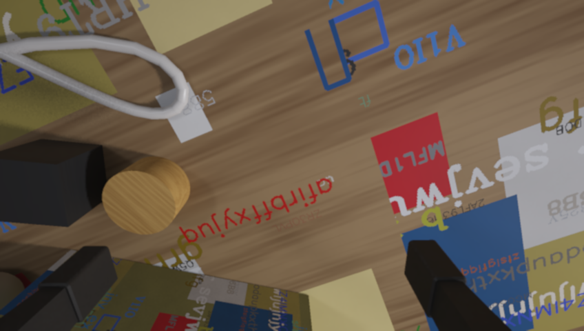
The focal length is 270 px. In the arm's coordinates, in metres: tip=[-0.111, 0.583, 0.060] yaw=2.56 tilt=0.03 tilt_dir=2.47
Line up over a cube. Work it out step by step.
Cube: at (50, 182)
Going straight down, the gripper lands at: (270, 172)
Gap right in the image ≈ -0.099 m
Gap up in the image ≈ 0.011 m (measured in the arm's xy plane; from this camera angle, the point appears below the landing spot)
Image right, in the arm's axes = (cos(yaw), sin(yaw)) = (cos(2.56), sin(2.56)) = (-0.836, 0.549)
Image up, in the arm's axes = (-sin(yaw), cos(yaw)) = (-0.549, -0.836)
Move = gap right · image right + gap up · image up = -0.099 · (-0.836, 0.549) + 0.011 · (-0.549, -0.836) = (0.077, -0.064) m
Goal = tip + move = (-0.111, 0.583) + (0.077, -0.064) = (-0.034, 0.519) m
Length of the move = √(0.077² + (-0.064)²) = 0.100 m
Already lined up (within 0.02 m)? 0.100 ≥ 0.02, so no
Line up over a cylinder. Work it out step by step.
Cylinder: at (146, 195)
Going straight down, the gripper lands at: (270, 172)
Gap right in the image ≈ -0.063 m
Gap up in the image ≈ -0.001 m
Image right, in the arm's axes = (cos(yaw), sin(yaw)) = (cos(2.56), sin(2.56)) = (-0.836, 0.549)
Image up, in the arm's axes = (-sin(yaw), cos(yaw)) = (-0.549, -0.836)
Move = gap right · image right + gap up · image up = -0.063 · (-0.836, 0.549) + (-0.001) · (-0.549, -0.836) = (0.053, -0.034) m
Goal = tip + move = (-0.111, 0.583) + (0.053, -0.034) = (-0.058, 0.549) m
Length of the move = √(0.053² + (-0.034)²) = 0.063 m
Already lined up (within 0.02 m)? 0.063 ≥ 0.02, so no
